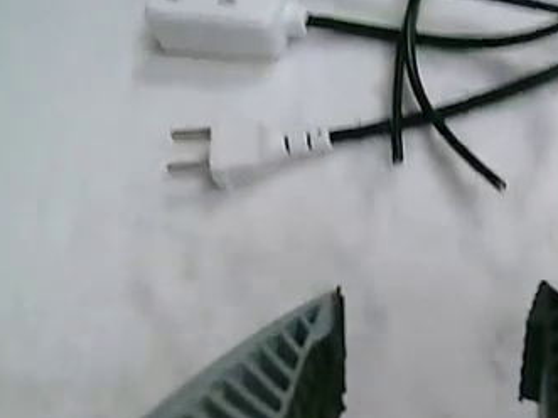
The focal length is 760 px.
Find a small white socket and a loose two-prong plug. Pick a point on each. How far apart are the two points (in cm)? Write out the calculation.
Small white socket: pixel (221, 14), depth: about 25.9 cm
Loose two-prong plug: pixel (211, 155), depth: about 23.7 cm
Offset across the image: about 4.9 cm
Depth offset = 25.9 - 23.7 = 2.2 cm
Straight-line distance = sqrt(offset across the image^2 + depth offset^2) = sqrt(4.9^2 + 2.2^2) = 5.4 cm
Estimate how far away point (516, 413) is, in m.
0.19
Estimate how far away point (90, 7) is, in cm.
30.5
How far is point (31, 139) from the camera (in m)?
0.27
